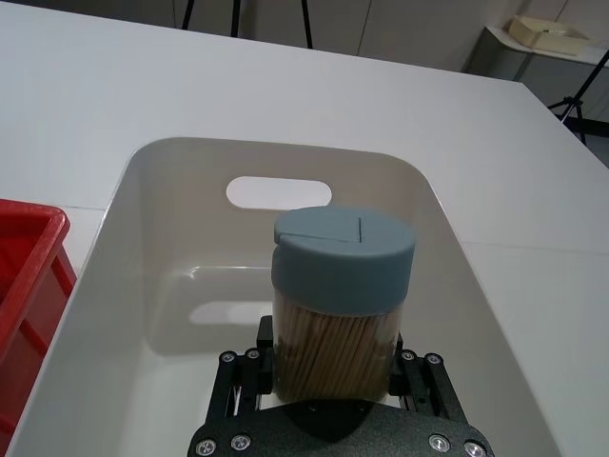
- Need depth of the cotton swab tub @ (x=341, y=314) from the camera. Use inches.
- 4.7in
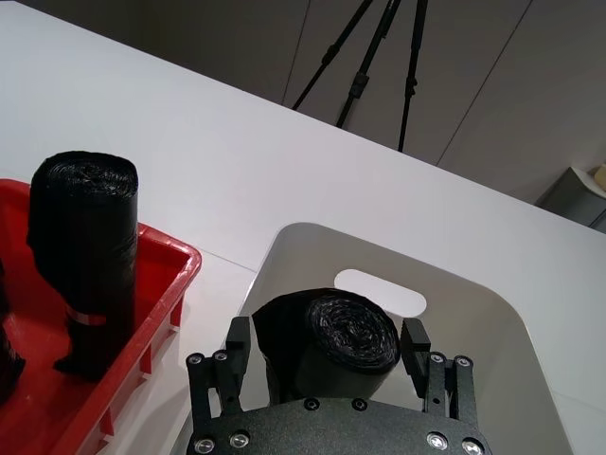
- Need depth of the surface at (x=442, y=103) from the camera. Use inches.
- 97.3in
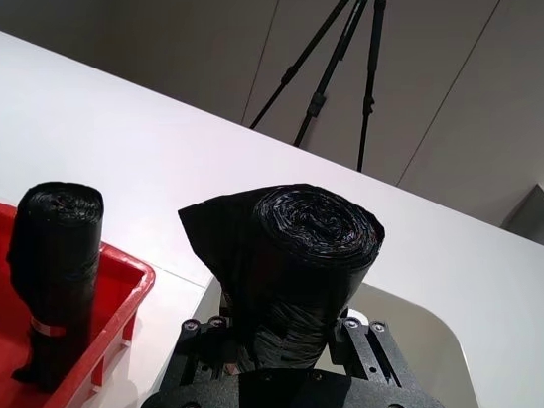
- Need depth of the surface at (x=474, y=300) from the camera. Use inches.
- 25.9in
